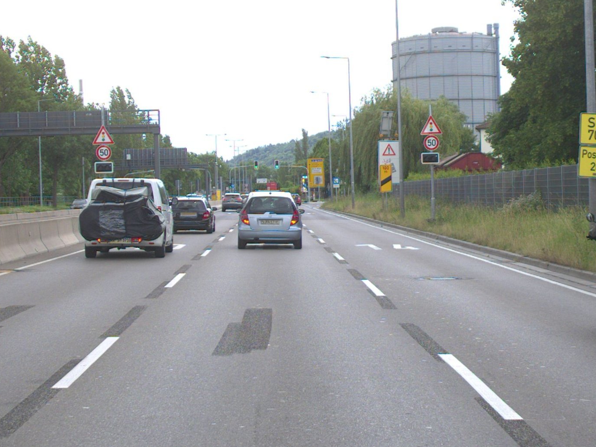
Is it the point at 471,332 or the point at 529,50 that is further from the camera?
the point at 529,50

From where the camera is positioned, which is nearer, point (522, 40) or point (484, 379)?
point (484, 379)

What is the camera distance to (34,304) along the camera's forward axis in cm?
1990

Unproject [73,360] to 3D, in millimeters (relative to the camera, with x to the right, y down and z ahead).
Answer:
(-2016, 1221, 13333)

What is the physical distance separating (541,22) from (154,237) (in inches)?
1424

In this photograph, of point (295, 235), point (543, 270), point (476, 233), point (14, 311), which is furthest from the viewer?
point (476, 233)

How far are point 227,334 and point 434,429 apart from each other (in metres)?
6.69

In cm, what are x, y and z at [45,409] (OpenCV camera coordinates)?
(-177, 129, 1042)

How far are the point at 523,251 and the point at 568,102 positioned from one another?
1270 inches

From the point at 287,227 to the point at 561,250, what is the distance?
11125 millimetres

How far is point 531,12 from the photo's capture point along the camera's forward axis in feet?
219

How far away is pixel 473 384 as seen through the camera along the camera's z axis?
38.6 feet

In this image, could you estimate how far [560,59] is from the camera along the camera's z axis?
62.8 m

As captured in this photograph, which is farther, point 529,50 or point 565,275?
point 529,50

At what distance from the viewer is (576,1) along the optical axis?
6340 centimetres

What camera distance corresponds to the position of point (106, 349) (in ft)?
47.3

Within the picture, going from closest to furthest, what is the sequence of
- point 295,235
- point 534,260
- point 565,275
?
point 565,275 → point 534,260 → point 295,235

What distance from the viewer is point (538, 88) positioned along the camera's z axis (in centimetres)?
6372

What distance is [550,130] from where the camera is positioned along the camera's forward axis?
66356 mm

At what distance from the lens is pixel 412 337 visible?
15.6 metres

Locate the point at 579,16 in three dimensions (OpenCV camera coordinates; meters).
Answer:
(11.92, -8.71, 62.59)

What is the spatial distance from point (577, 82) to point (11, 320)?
4781cm

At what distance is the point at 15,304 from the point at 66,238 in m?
20.0
